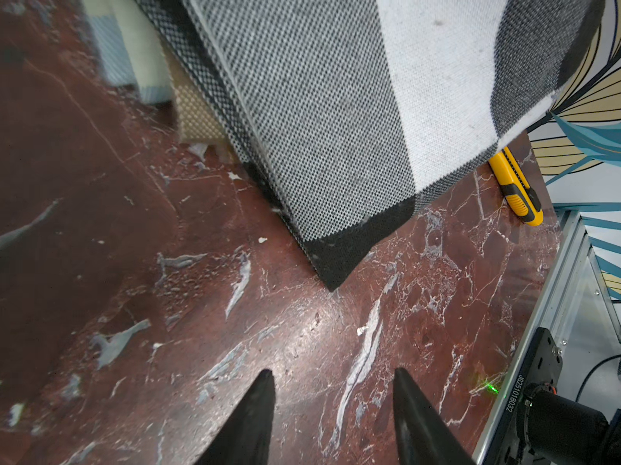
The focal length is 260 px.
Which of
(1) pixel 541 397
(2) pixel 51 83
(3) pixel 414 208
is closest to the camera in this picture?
(2) pixel 51 83

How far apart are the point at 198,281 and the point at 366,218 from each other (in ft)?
0.34

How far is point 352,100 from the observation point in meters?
0.13

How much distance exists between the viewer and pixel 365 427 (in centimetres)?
19.8

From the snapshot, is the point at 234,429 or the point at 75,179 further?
the point at 75,179

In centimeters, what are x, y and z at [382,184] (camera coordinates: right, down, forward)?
(4.4, -2.7, 15.4)

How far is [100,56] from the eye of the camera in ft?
0.45

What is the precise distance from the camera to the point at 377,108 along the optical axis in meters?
0.14

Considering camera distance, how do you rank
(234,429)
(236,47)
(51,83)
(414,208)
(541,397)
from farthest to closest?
(541,397), (414,208), (51,83), (236,47), (234,429)

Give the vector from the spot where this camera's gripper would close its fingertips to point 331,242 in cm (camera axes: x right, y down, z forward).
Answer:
(0.5, -4.5, 6.1)

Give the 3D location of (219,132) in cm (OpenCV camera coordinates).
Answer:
(-4.3, -4.5, 12.8)

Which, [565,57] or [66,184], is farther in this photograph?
[565,57]

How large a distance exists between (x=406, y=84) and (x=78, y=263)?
185 millimetres

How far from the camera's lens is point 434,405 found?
23.3 cm

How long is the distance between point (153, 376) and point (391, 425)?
7.10 inches

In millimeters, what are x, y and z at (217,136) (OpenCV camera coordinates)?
(-44, -43, 129)

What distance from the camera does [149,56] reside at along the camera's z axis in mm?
136

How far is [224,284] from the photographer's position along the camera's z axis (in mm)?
159

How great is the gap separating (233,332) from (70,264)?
8.2cm

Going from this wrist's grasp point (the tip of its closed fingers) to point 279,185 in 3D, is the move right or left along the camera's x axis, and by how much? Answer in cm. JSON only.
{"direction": "left", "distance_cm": 2.4}

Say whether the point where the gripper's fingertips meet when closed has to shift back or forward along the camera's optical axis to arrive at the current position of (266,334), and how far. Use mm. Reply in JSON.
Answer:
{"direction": "forward", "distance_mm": 73}

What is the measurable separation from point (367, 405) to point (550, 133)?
458 millimetres

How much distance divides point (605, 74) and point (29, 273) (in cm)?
55.9

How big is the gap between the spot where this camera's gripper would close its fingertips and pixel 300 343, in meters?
0.09

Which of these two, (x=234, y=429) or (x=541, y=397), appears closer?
(x=234, y=429)

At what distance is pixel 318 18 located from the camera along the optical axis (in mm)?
114

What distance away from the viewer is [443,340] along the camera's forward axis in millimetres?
242
